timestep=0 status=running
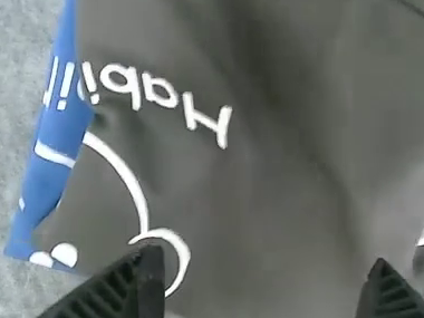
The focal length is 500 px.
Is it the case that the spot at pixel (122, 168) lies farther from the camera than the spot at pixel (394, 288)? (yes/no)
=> Yes
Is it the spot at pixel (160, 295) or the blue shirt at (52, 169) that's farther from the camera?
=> The blue shirt at (52, 169)
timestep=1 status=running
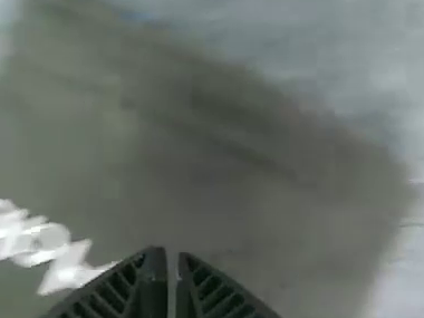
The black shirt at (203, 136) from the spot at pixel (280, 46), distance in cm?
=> 4.9 cm
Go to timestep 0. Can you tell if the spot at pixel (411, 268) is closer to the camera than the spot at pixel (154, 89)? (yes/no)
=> No
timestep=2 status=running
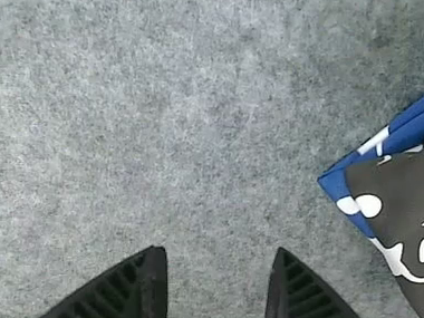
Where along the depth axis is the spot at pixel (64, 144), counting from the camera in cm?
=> 22.4 cm
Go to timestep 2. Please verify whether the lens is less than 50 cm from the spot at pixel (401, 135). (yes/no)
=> Yes
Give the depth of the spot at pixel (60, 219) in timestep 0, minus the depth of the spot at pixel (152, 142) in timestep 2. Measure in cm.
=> -3.0 cm
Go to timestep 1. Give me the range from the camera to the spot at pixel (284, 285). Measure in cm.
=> 21.8 cm
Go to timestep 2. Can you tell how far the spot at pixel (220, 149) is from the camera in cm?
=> 22.7 cm
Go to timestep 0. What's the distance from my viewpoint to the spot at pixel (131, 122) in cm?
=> 18.1 cm
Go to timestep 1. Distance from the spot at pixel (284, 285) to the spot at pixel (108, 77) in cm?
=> 11.5 cm
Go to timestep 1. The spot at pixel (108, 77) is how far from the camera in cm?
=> 19.6 cm
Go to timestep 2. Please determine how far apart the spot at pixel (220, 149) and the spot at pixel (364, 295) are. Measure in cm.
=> 10.7 cm
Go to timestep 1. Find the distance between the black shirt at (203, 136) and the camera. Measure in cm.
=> 20.5 cm
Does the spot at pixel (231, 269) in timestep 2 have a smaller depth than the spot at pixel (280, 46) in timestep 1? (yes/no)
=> No
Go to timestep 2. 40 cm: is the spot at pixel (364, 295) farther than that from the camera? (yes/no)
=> No
